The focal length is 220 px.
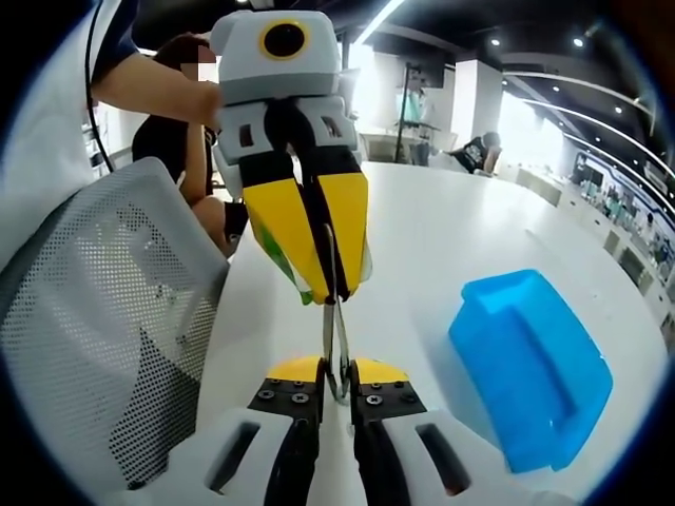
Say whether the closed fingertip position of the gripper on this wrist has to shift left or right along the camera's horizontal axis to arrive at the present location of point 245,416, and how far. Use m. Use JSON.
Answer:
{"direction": "left", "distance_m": 0.033}

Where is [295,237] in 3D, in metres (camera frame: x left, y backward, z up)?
(0.015, -0.079, 0.007)

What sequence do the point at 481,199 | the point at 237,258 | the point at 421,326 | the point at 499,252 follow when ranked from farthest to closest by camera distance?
the point at 481,199
the point at 499,252
the point at 237,258
the point at 421,326

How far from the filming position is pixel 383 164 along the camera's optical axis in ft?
2.243

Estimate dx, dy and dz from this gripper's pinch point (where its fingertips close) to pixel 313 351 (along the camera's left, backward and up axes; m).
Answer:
(0.023, -0.034, -0.009)

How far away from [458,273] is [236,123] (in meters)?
0.265

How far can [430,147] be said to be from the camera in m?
1.996

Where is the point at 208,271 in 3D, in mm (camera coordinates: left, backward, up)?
(143, -215, -14)

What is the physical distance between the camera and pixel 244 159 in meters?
0.088

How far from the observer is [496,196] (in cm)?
54.8

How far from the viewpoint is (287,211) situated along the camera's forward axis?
0.266 ft

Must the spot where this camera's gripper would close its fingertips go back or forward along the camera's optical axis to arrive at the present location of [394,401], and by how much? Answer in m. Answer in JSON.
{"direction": "back", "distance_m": 0.055}

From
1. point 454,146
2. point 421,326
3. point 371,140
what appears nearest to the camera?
point 421,326

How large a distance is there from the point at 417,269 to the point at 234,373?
0.214 meters

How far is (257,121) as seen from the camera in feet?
0.331

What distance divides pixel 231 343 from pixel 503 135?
4.852 meters

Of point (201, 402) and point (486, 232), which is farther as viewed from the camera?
point (486, 232)

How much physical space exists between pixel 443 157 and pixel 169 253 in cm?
231.8

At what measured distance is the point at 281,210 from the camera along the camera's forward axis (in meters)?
0.081

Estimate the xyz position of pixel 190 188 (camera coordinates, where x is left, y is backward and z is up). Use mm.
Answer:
(417, -504, 198)

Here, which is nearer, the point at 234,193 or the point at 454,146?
the point at 234,193

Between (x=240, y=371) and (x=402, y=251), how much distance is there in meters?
0.225

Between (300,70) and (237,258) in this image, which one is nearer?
(300,70)

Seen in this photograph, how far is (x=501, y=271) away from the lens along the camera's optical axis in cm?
24.9

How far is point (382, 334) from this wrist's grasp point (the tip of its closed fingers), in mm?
59

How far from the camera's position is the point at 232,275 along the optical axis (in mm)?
223

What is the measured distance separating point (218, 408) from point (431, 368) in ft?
0.523
